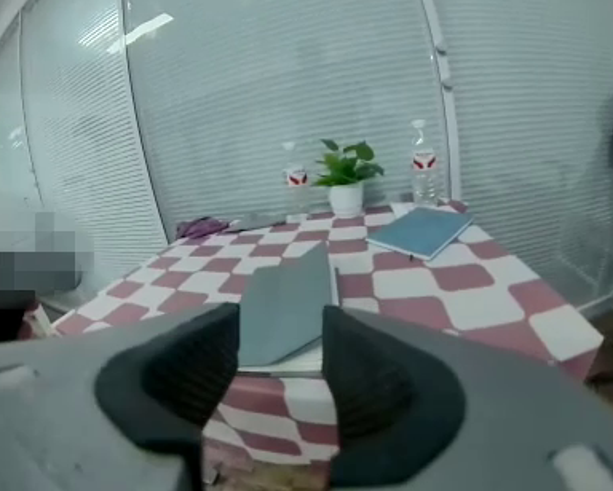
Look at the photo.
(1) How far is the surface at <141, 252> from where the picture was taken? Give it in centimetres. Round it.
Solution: Approximately 100 cm.
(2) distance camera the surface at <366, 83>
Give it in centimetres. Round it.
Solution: Approximately 59 cm.
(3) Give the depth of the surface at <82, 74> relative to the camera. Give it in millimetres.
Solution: Approximately 649 mm.
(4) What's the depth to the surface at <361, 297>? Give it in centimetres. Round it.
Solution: Approximately 35 cm.
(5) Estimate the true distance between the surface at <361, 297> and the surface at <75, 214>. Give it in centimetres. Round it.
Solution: Approximately 151 cm.
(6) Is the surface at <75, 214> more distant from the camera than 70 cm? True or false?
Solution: True.
